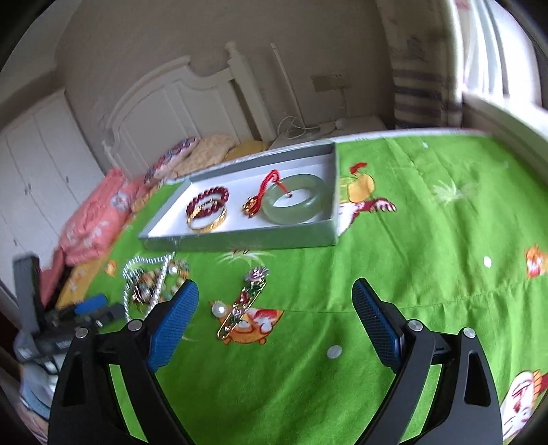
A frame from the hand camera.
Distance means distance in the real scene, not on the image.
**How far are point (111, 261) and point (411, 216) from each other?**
About 48.6 cm.

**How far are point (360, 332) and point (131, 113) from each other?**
About 168.2 cm.

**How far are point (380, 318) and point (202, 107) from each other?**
About 123.0 cm.

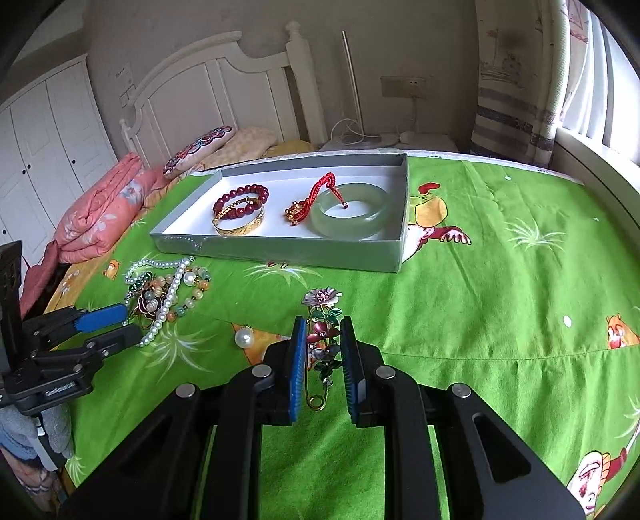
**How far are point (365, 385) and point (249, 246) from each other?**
About 16.0 cm.

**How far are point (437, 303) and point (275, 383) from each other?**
About 12.1 cm.

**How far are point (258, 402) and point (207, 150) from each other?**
About 102.7 cm.

